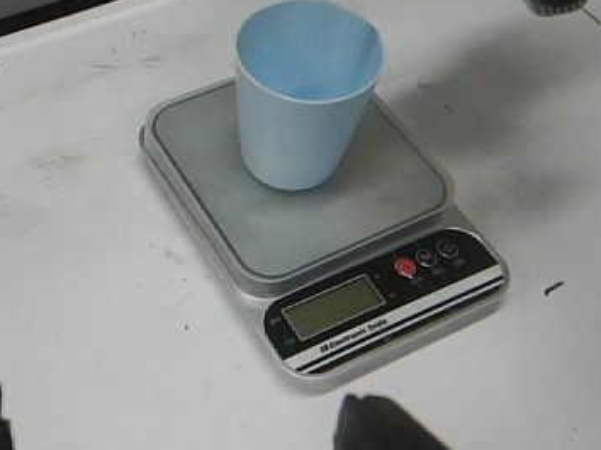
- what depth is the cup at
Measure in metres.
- ~0.458m
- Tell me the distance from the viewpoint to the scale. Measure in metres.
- ~0.457m
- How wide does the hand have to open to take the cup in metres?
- ~0.068m
